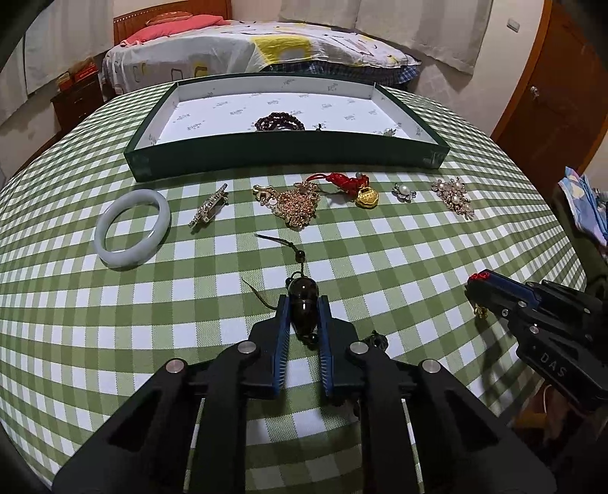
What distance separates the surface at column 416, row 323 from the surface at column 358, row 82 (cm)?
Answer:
Around 37.7 centimetres, point to point.
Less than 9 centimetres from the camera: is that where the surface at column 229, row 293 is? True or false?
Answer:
False
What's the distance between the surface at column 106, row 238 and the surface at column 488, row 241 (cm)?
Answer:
They're about 35.1 centimetres apart.
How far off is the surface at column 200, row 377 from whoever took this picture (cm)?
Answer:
I'd estimate 6.7 centimetres.
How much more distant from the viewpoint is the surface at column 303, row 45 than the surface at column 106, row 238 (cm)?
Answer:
It's 36.5 centimetres farther away.
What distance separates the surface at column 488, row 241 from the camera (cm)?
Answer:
18.8 centimetres from the camera.
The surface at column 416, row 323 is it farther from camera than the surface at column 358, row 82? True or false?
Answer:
False
